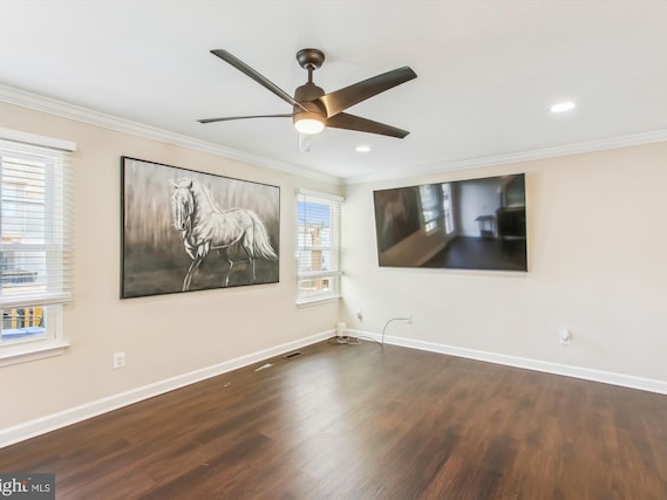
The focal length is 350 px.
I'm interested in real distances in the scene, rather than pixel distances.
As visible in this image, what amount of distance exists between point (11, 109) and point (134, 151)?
786 millimetres

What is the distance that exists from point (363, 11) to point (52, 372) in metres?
3.18

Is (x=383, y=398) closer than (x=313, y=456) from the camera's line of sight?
No

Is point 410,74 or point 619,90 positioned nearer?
point 410,74

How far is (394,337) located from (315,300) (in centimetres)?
122

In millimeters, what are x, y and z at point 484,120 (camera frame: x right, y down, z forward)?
(1273, -1091, 2865)

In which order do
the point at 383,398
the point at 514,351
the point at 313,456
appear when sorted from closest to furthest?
the point at 313,456
the point at 383,398
the point at 514,351

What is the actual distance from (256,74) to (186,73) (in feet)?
2.77

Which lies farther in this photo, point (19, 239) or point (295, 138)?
point (295, 138)

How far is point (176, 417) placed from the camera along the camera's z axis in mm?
2807

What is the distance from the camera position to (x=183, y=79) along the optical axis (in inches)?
89.2

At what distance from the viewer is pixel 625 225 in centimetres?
325

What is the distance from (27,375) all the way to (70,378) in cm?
27

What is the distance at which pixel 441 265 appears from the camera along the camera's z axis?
4.38 metres

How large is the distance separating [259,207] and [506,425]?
323cm

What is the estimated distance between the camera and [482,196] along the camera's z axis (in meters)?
3.95

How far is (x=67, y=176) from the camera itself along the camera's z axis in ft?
9.03

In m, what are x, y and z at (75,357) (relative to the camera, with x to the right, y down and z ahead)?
(-1.99, 0.83, 2.79)

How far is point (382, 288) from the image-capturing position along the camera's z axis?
496cm

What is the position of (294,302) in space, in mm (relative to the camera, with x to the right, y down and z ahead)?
(-501, 697, 4618)

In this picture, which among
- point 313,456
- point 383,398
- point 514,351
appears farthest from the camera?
point 514,351

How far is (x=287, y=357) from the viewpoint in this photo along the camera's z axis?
4.23 metres

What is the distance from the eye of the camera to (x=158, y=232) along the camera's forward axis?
3.24 metres
